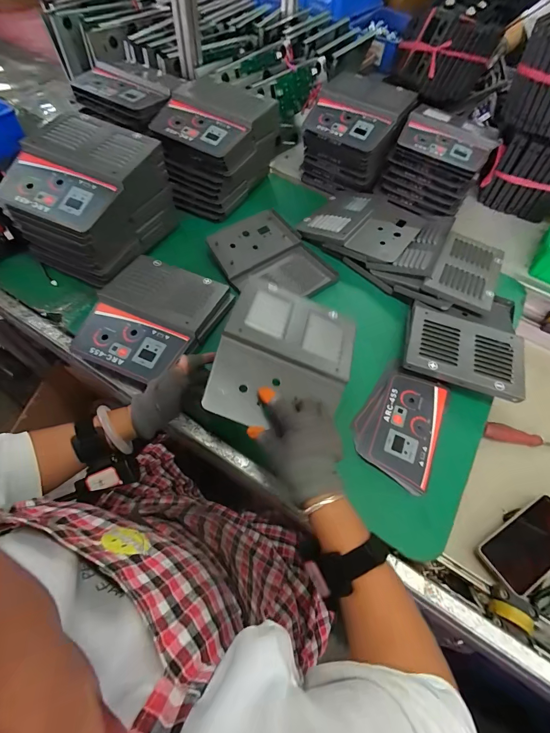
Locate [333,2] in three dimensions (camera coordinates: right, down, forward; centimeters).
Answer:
(19.5, -121.9, 112.7)

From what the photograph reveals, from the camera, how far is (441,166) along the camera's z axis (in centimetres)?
66.5

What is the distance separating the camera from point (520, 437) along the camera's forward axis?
0.600 metres

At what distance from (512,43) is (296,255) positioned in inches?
53.25

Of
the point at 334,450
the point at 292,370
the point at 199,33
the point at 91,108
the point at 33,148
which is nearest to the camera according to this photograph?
the point at 334,450

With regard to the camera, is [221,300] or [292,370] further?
[221,300]

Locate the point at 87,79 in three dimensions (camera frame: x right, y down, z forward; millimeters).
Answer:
(-367, -560, 657)

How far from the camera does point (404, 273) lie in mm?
625

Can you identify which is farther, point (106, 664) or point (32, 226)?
point (32, 226)

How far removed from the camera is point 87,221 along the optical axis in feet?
1.692

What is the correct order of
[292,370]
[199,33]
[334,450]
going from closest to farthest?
[334,450]
[292,370]
[199,33]

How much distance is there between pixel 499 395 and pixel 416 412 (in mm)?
130

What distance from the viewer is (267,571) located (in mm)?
446

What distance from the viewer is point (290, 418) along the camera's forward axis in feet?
1.232

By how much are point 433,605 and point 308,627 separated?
15.9 centimetres

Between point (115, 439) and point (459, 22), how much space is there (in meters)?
1.218

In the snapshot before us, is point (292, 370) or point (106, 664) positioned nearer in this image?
point (106, 664)

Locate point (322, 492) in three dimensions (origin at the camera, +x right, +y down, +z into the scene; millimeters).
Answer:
(49, 130, 346)

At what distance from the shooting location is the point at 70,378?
2.828 ft

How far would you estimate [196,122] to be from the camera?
64.4 centimetres

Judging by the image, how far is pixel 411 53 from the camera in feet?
3.137

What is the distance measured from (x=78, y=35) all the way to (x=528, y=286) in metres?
1.236

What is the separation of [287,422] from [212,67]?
0.859 m
